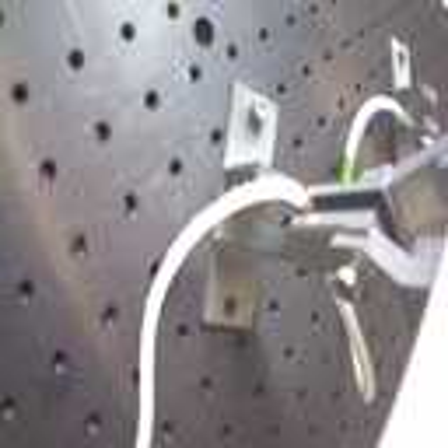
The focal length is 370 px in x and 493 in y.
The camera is 0.141 m above the table.
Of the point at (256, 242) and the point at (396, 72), the point at (256, 242) is higher.
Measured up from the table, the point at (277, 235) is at 0.028 m.
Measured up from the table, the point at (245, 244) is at 0.026 m.
